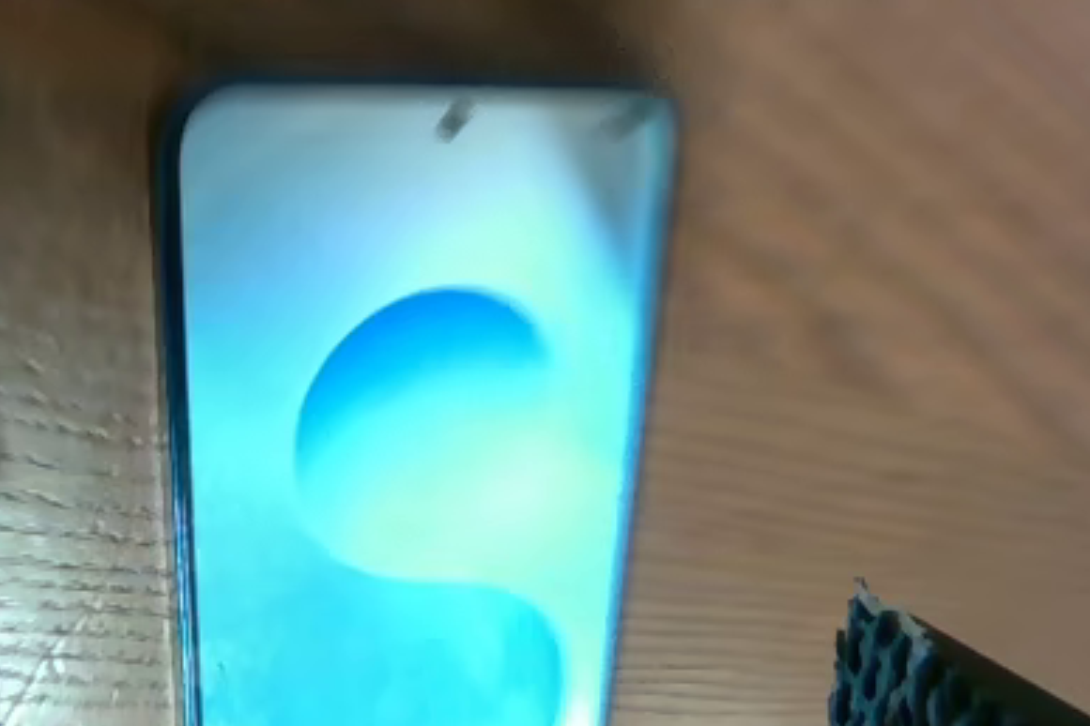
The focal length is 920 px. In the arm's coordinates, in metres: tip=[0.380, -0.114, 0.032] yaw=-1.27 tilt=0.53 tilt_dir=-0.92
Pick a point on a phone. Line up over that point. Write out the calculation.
Phone: at (409, 226)
Where the gripper would land: (295, 519)
Gap right in the image ≈ 0.016 m
Gap up in the image ≈ 0.040 m
Image right, in the arm's axes = (cos(yaw), sin(yaw)) = (cos(-1.27), sin(-1.27)) = (0.296, -0.955)
Image up, in the arm's axes = (-sin(yaw), cos(yaw)) = (0.955, 0.296)
Move = gap right × image right + gap up × image up = 0.016 × (0.296, -0.955) + 0.040 × (0.955, 0.296) = (0.043, -0.003) m
New position = tip + move = (0.380, -0.114) + (0.043, -0.003) = (0.423, -0.117) m
Length of the move = √(0.043² + (-0.003)²) = 0.043 m
Lined up before moving (within 0.02 m)? 0.043 ≥ 0.02, so no
